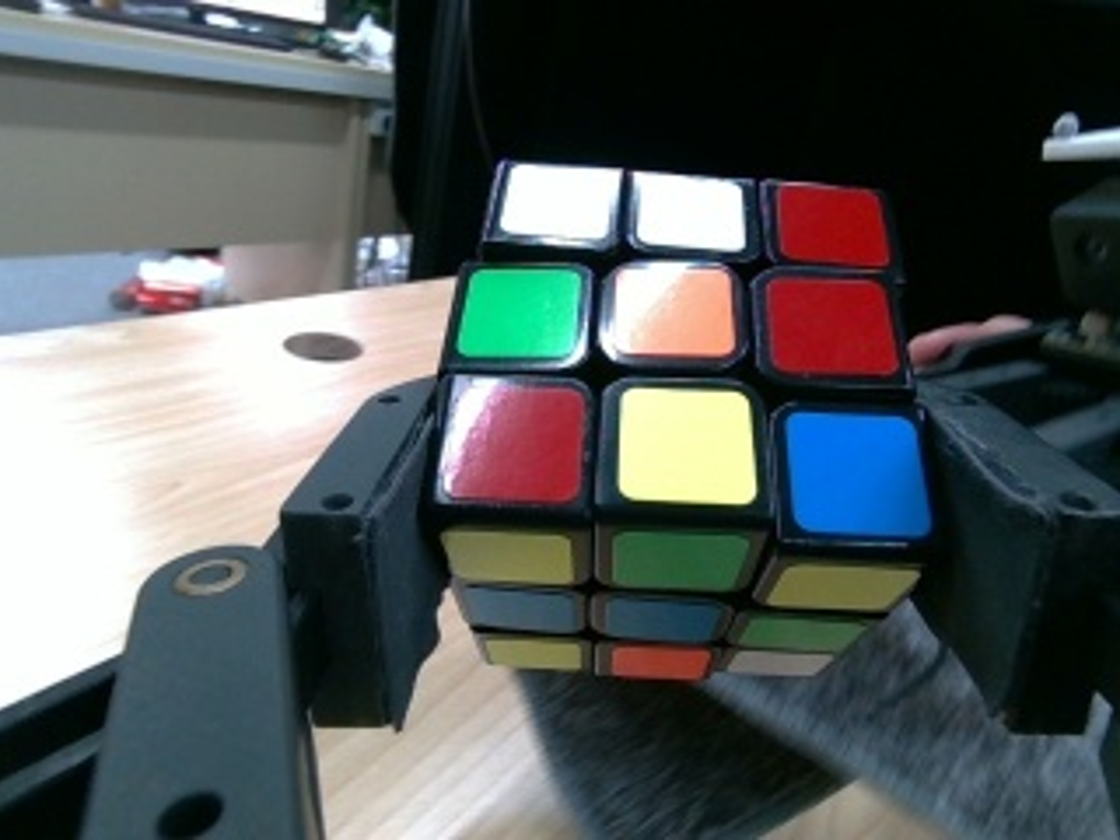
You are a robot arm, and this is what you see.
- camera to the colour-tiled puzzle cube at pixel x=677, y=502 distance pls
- It's about 0.085 m away.
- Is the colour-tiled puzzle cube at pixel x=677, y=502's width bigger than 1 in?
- Yes
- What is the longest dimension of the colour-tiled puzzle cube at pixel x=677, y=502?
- close to 0.082 m
